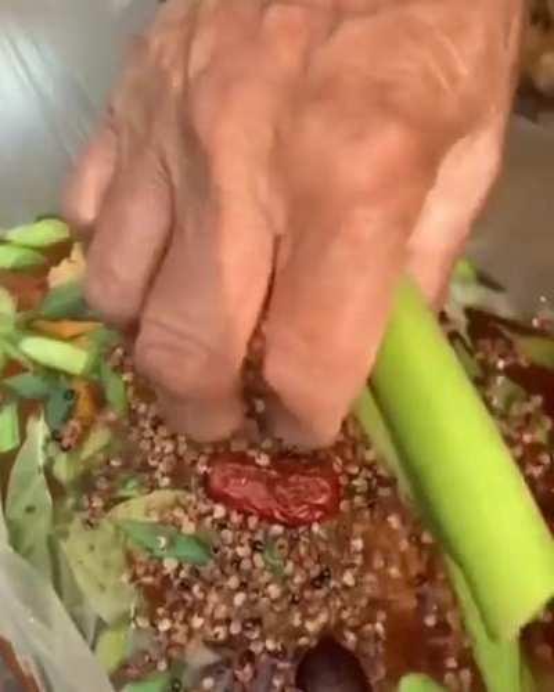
How long do you think the dried red chili pepper at (276, 489) is in centimetres?
=> 3 centimetres
How long do you think the sliced green onion at (57, 354) is in centimetres?
=> 2 centimetres
What depth would a depth sensor at the camera report for the dried red chili pepper at (276, 489) in centimetres?
=> 61 centimetres
